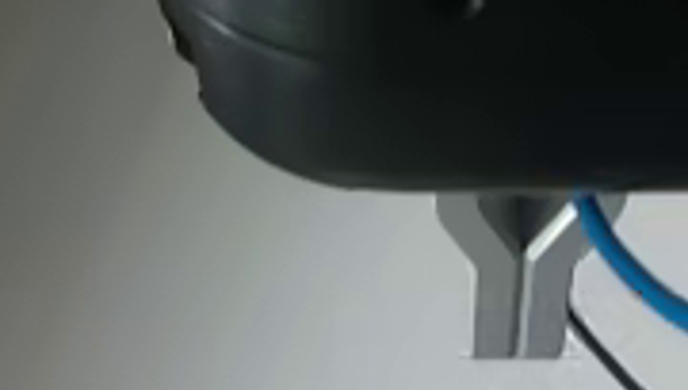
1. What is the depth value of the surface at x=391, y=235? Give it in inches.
About 55.4in from the camera.
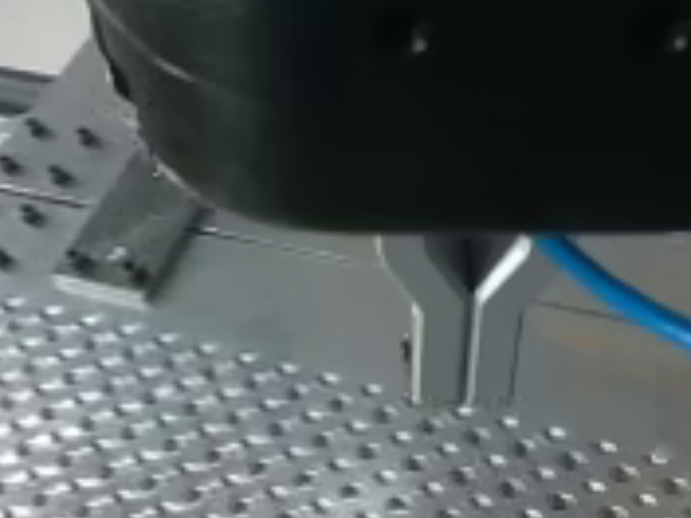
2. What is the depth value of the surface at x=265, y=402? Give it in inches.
About 20.0in from the camera.
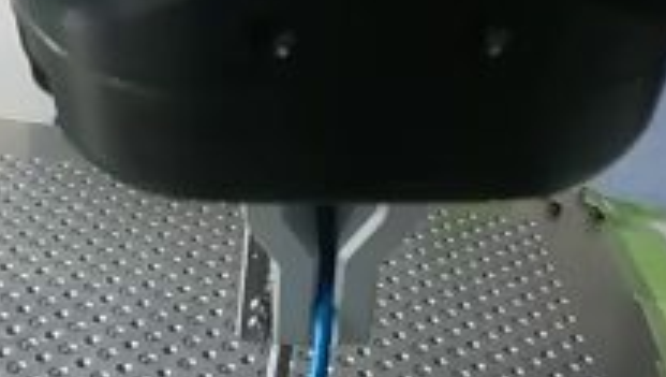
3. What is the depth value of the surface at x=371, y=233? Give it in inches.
About 5.8in from the camera.
